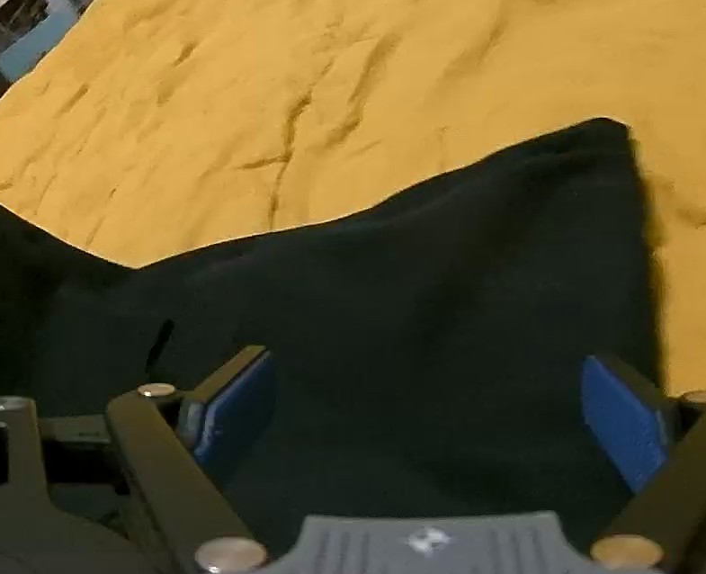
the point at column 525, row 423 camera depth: 17cm
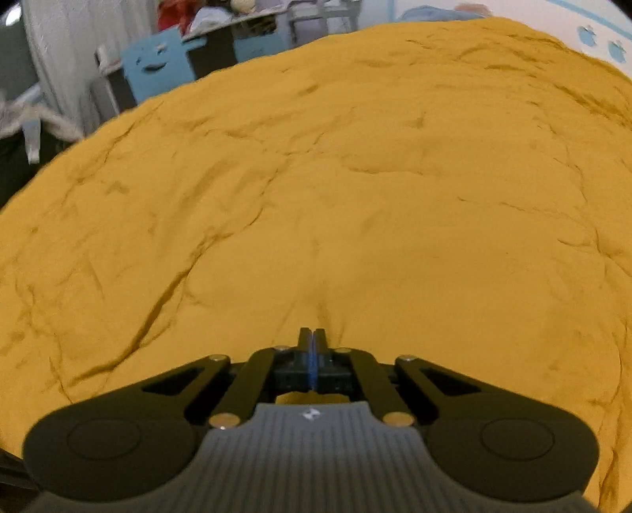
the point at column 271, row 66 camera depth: 51cm
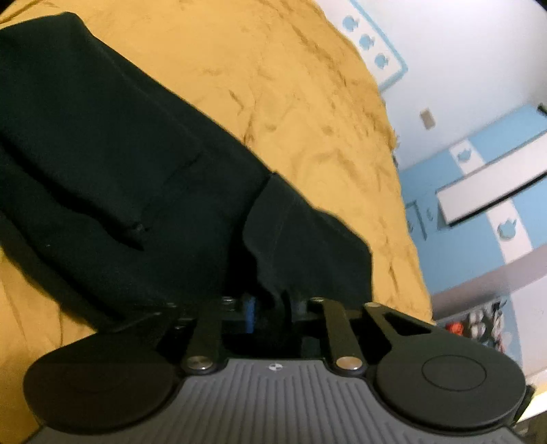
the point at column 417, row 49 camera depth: 127cm
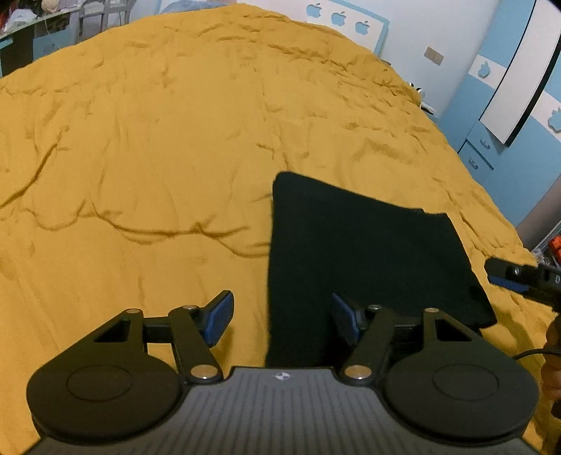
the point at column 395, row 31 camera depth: 132cm
